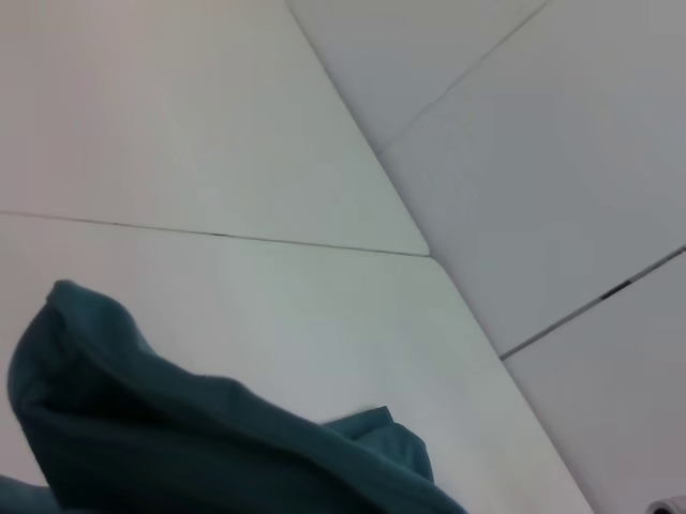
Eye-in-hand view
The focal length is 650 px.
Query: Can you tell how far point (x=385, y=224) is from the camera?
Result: I'd estimate 0.901 m.
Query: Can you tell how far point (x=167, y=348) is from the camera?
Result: I'd estimate 0.464 m.
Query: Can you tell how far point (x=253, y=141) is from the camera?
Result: I'd estimate 0.755 m.
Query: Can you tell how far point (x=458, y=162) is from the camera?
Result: I'd estimate 0.965 m.
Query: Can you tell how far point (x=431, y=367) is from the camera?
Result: I'd estimate 0.744 m.
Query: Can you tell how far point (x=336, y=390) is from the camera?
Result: I'd estimate 0.581 m.
